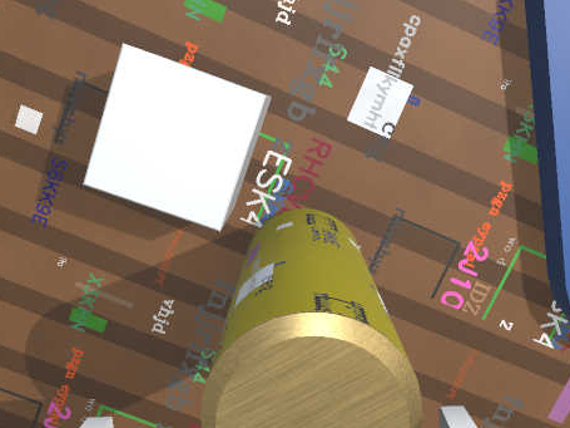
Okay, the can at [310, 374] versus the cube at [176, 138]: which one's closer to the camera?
the can

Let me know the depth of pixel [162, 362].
270 mm

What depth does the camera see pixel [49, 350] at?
270 mm

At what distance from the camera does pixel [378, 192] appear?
252 mm

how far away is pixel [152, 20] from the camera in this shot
239 mm

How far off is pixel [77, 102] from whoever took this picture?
246 mm

